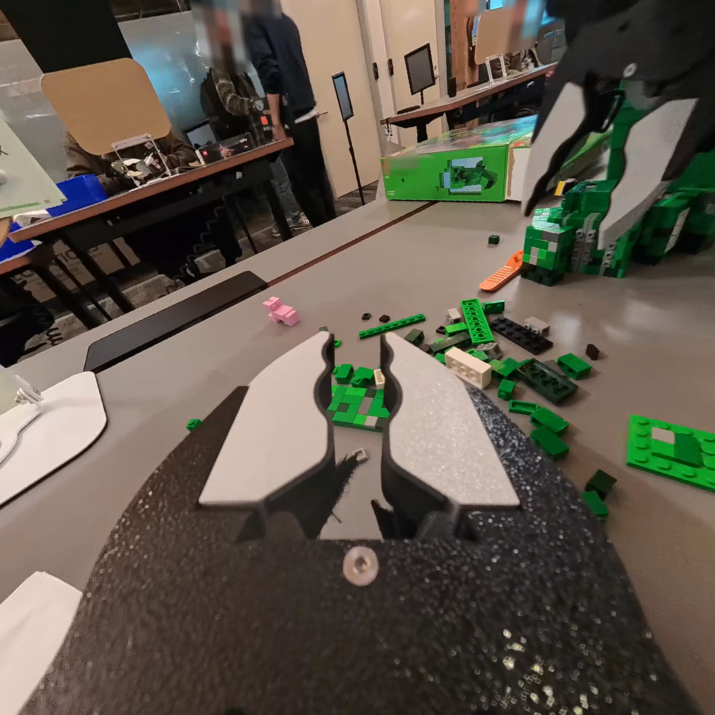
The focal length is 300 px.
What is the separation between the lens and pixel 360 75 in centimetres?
359.1

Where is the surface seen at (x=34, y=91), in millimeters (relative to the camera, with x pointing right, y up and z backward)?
(-2582, 2129, -2401)

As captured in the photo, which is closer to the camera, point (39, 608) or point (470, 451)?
point (470, 451)

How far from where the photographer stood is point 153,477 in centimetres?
6.7

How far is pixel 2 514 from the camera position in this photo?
226 millimetres

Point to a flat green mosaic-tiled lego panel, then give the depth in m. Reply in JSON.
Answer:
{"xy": [358, 406], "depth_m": 0.213}

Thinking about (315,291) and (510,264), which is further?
(315,291)

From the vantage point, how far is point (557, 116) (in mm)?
225

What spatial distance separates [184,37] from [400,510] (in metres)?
4.182

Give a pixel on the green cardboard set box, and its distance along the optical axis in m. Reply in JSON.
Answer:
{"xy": [445, 174], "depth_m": 0.503}

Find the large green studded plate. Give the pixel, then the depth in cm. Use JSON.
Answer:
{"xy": [675, 448], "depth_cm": 14.4}

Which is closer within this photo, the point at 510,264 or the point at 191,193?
the point at 510,264

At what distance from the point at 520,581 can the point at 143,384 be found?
37.0cm

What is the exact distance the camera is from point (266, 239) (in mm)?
3393

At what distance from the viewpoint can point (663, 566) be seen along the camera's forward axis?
0.118m

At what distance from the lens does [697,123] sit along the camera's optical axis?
170 millimetres

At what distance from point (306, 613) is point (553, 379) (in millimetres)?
197

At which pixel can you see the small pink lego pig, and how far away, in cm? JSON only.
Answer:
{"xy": [281, 311], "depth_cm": 33.6}

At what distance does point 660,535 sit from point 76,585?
11.64 inches

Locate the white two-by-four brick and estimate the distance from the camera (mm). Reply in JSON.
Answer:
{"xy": [467, 367], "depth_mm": 209}

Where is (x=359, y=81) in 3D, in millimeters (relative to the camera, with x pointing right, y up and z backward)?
(20, 3321, -3613)

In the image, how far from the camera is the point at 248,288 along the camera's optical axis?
1.493 ft
